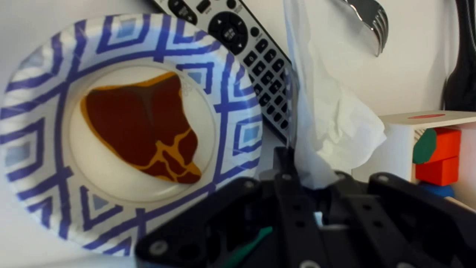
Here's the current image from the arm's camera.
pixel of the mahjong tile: Mahjong tile not visible
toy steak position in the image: <141, 123>
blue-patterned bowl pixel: <238, 141>
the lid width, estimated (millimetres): Not visible
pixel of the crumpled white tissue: <334, 130>
